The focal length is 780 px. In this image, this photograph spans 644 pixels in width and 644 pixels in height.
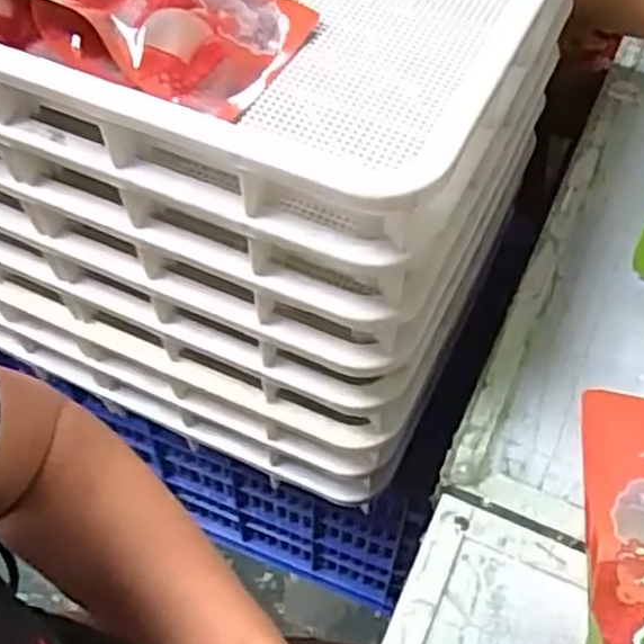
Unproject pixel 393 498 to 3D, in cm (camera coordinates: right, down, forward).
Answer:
(8.7, 20.7, 93.9)

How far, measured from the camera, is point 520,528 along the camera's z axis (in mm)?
582

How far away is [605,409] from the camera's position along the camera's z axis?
24.69 inches

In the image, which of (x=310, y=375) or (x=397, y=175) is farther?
(x=310, y=375)

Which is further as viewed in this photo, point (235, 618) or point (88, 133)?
point (88, 133)

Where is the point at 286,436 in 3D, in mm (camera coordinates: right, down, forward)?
(-31, 104, 730)

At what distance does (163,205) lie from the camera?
57.0 cm

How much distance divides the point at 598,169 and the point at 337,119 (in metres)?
0.396

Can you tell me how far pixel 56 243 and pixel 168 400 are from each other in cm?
20.8

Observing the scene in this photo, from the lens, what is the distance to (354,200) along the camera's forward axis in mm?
438

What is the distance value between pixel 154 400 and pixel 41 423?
0.369 m

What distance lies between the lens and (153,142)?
1.714 feet

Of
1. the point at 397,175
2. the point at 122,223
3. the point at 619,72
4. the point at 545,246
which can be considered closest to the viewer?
the point at 397,175

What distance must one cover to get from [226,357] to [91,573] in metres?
0.263

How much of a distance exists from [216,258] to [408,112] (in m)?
0.171

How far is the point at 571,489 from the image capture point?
1.964ft

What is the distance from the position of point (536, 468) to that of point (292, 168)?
12.55 inches

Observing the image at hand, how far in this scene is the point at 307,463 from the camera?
752 millimetres

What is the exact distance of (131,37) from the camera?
0.501m

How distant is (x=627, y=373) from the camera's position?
65.6 cm

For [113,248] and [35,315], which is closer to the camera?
[113,248]

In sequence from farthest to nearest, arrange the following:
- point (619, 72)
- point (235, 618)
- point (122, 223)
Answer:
point (619, 72) > point (122, 223) > point (235, 618)

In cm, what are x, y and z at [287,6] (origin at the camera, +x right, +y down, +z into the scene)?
(-2.5, -24.2, 58.3)
